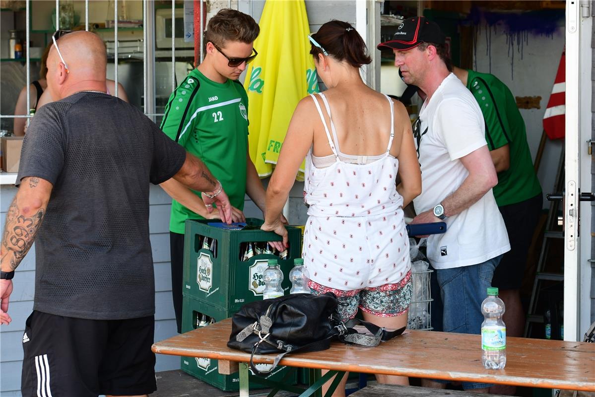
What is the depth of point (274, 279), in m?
3.420
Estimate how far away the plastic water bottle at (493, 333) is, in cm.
246.5
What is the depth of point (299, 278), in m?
3.242
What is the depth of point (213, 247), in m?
3.863
